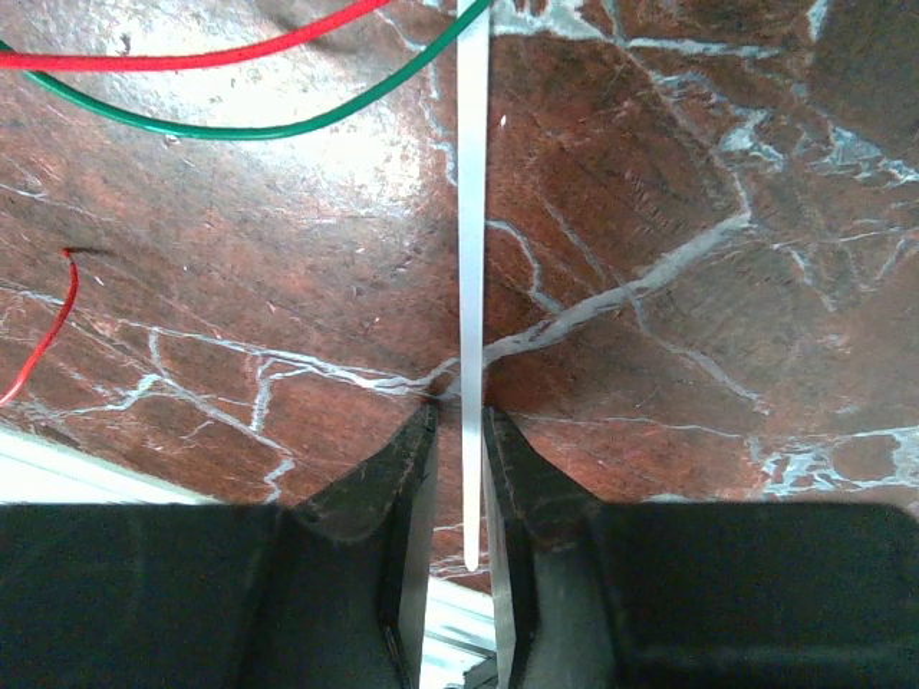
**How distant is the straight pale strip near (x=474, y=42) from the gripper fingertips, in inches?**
3.5 inches.

